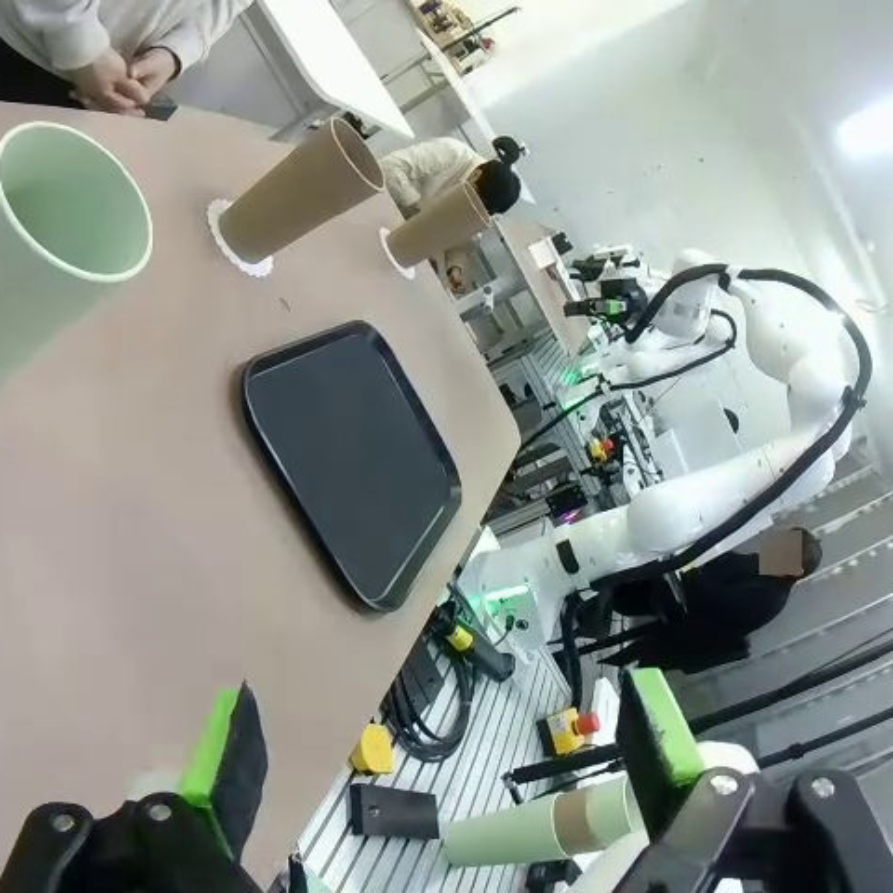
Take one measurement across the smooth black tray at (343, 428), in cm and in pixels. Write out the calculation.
True size ≈ 26.0 cm
Opposite edges: (294, 345), (422, 565)
Size in the image = sqrt((422 - 294)^2 + (565 - 345)^2) = 255 px
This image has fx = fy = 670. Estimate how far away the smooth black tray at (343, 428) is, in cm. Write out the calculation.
Distance = focal length * true size / size in the image = 670 * 26.0 / 255 = 68.3 cm
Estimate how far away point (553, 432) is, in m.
2.560
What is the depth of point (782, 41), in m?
2.791
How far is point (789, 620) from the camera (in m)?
3.886
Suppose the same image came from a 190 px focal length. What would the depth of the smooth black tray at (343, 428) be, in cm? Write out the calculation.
Distance = focal length * true size / size in the image = 190 * 26.0 / 255 = 19.4 cm
